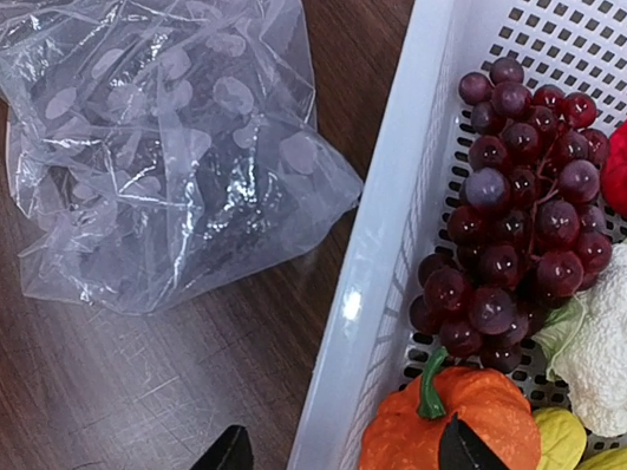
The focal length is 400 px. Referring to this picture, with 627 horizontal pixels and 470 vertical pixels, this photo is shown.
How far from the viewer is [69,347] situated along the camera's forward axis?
0.670ft

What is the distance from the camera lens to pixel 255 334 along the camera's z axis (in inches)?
8.18

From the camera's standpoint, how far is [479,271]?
0.521 ft

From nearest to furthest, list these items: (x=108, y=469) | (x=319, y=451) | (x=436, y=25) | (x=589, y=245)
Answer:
1. (x=319, y=451)
2. (x=436, y=25)
3. (x=589, y=245)
4. (x=108, y=469)

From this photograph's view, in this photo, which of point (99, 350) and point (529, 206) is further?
point (99, 350)

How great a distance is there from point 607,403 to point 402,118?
0.159 meters

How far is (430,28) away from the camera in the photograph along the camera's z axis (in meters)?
0.120

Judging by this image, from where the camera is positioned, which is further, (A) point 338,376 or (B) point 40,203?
(B) point 40,203

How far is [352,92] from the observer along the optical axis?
0.228 metres

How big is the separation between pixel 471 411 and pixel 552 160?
12.7cm

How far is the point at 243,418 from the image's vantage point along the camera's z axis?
0.657ft

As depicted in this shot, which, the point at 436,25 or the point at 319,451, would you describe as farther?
the point at 436,25

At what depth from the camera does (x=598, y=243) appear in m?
0.142

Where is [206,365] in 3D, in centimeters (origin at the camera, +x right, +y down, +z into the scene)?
(-5.9, 7.0, 20.5)

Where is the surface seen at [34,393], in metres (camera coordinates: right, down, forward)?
(-0.178, 0.100, 0.199)

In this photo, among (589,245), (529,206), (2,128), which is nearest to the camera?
(589,245)

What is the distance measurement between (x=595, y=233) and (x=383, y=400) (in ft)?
0.407

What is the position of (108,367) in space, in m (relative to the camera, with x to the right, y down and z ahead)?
(-0.120, 0.076, 0.203)

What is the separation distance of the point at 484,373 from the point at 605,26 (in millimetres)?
188

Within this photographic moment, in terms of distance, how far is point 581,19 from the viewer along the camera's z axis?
0.511 feet

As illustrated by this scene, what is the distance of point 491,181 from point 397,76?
72 mm

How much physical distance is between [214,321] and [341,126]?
0.426 ft

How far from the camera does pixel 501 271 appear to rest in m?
0.151
